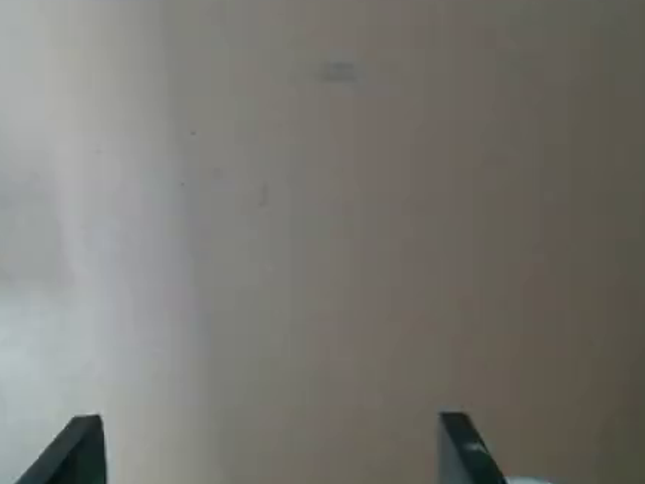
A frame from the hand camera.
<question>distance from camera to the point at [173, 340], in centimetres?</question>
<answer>63.1 centimetres from the camera.</answer>
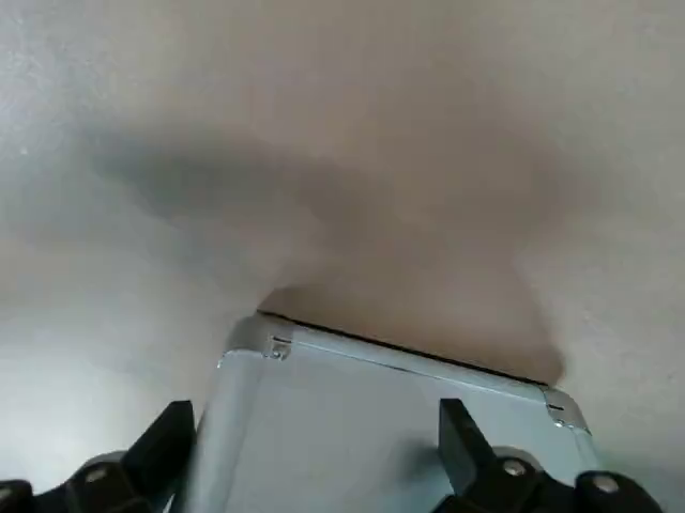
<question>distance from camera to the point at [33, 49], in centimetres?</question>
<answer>11.3 centimetres from the camera.</answer>
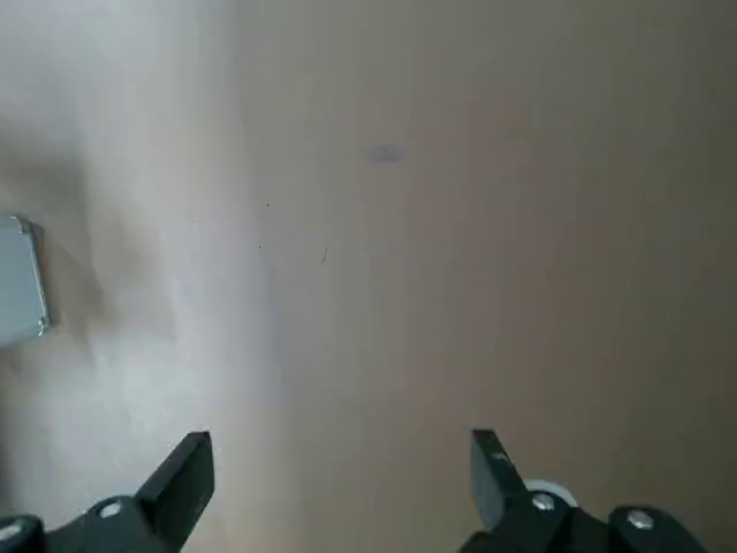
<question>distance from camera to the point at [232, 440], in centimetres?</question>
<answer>63.1 centimetres from the camera.</answer>
